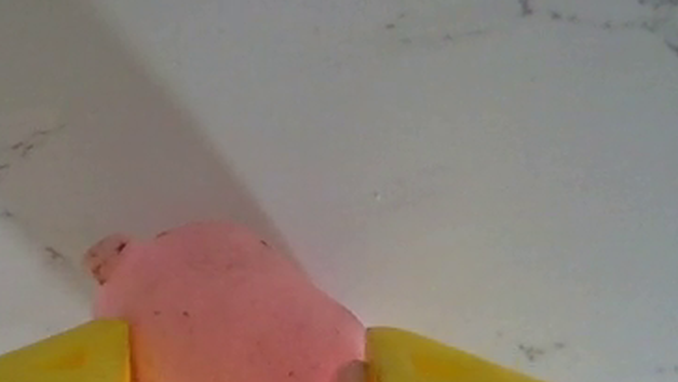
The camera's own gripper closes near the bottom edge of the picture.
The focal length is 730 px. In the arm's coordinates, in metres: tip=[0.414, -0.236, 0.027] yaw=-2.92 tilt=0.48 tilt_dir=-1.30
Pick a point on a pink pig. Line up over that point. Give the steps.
Pink pig: pixel (211, 312)
Going straight down, the gripper lands at: (252, 365)
Offset right in the image ≈ -0.006 m
Offset up in the image ≈ 0.007 m
Image right, in the arm's axes = (cos(yaw), sin(yaw)) = (cos(-2.92), sin(-2.92)) = (-0.976, -0.220)
Image up, in the arm's axes = (-sin(yaw), cos(yaw)) = (0.220, -0.976)
Move = offset right × image right + offset up × image up = -0.006 × (-0.976, -0.220) + 0.007 × (0.220, -0.976) = (0.007, -0.006) m
Target = tip + move = (0.414, -0.236) + (0.007, -0.006) = (0.421, -0.242) m
Length of the move = √(0.007² + (-0.006)²) = 0.009 m
Lined up before the move (within 0.02 m)? 0.009 < 0.02, so yes
